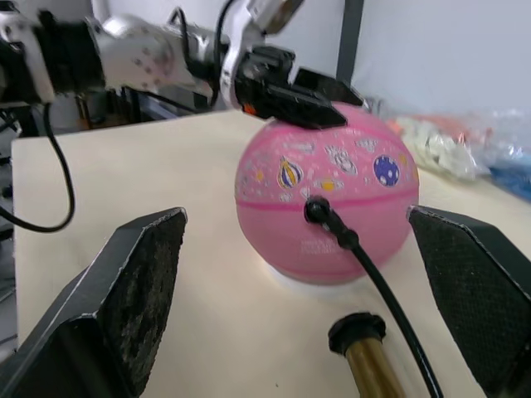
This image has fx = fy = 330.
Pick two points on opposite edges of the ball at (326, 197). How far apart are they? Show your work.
Real span ≈ 16.1 cm
Edge pixels: (239, 221), (416, 173)
Apparent span = √((416 − 239)² + (221 − 173)²) = 183 px
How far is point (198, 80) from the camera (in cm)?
31.9
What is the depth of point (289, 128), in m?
0.277
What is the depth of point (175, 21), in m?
0.318
